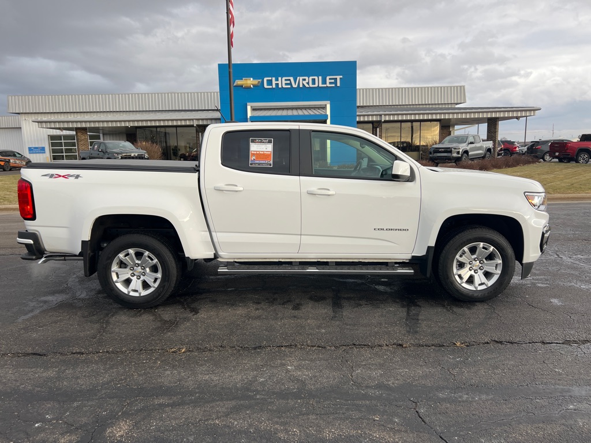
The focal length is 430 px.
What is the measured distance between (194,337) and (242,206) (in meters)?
1.41

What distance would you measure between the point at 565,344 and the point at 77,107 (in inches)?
1813

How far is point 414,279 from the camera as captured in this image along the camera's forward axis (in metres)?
5.79

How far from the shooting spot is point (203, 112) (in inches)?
1478

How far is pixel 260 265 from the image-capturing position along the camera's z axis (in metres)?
4.91

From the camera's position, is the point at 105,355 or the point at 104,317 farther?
the point at 104,317

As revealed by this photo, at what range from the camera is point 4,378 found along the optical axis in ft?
10.9

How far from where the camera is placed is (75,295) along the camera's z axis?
5.30 metres

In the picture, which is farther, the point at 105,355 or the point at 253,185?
the point at 253,185

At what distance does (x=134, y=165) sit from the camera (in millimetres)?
4680

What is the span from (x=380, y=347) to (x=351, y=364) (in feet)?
1.38

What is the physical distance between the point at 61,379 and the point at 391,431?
2.45 meters

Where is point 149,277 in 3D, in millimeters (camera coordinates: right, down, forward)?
(-1583, 609, 4688)

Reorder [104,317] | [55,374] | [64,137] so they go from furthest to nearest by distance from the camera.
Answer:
1. [64,137]
2. [104,317]
3. [55,374]

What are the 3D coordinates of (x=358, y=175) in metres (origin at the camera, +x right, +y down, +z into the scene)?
(0.67, -0.49, 4.66)

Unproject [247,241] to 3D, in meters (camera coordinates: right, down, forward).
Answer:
(-0.52, 0.22, 4.71)

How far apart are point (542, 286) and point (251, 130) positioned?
404 cm

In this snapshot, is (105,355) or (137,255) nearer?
(105,355)

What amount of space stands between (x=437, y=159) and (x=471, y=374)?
74.9ft

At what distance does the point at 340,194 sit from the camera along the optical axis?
4578 mm

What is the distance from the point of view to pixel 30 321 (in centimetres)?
446

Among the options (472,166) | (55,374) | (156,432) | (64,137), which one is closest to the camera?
(156,432)

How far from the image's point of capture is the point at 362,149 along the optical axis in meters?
4.79
